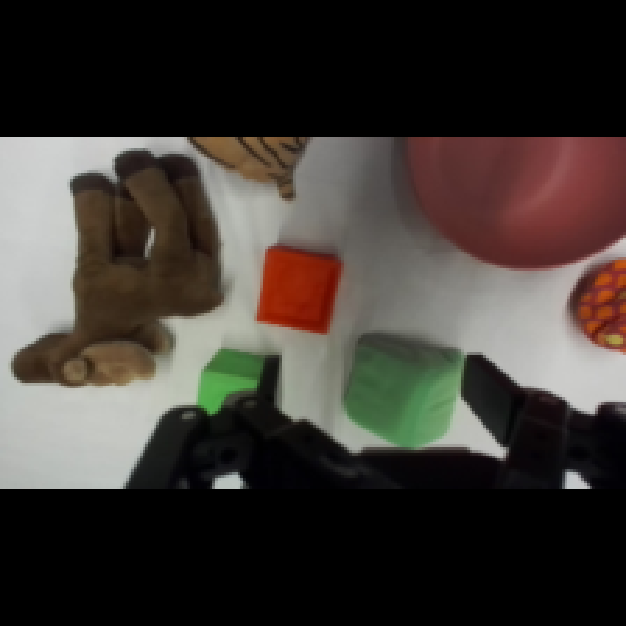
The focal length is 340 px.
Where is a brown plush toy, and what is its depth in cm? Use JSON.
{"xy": [132, 266], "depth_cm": 25.6}
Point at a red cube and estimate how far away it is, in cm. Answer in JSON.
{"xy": [300, 289], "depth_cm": 25.0}
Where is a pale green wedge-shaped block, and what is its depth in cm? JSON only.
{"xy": [403, 389], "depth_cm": 27.6}
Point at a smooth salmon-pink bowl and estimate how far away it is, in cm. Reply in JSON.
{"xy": [521, 197], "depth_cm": 27.4}
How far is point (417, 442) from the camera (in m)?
0.287
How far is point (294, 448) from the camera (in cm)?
8.1
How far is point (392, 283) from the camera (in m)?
0.297
